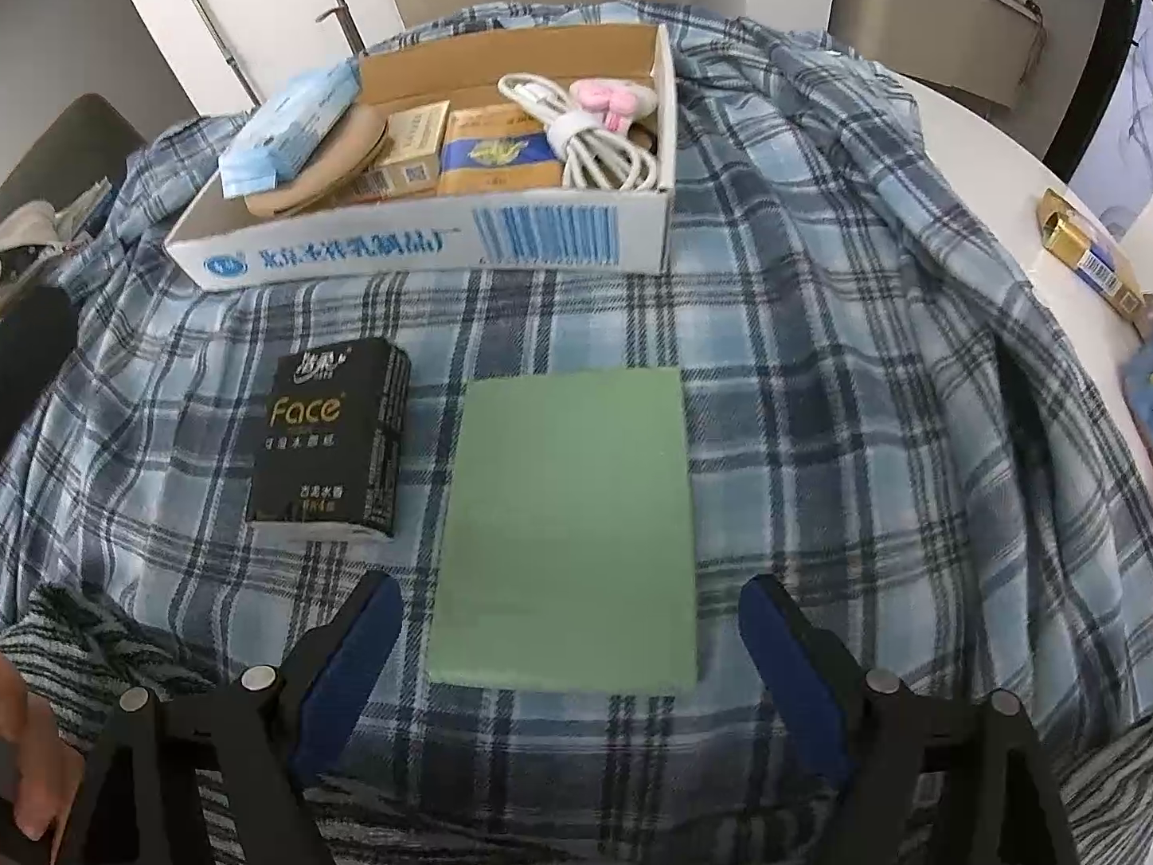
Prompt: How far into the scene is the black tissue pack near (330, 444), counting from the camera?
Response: about 5.3 inches

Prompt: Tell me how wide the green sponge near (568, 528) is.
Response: about 2.8 inches

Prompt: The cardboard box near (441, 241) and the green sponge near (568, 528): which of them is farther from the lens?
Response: the cardboard box

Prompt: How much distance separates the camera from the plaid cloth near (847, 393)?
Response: about 5.2 inches

